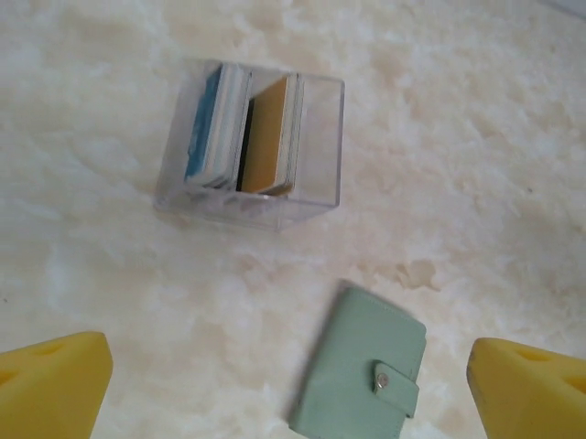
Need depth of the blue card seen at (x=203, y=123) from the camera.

23.5 centimeters.

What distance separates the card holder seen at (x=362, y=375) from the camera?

25.6 centimeters.

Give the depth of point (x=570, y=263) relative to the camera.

Depth: 36.4 centimeters.

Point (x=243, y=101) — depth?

It's about 24.1 centimeters away.

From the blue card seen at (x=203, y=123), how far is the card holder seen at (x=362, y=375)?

Just about 20.5 centimeters.

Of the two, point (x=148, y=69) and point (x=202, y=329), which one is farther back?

It's point (x=148, y=69).

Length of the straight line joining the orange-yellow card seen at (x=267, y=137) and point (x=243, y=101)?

About 3.0 centimeters.

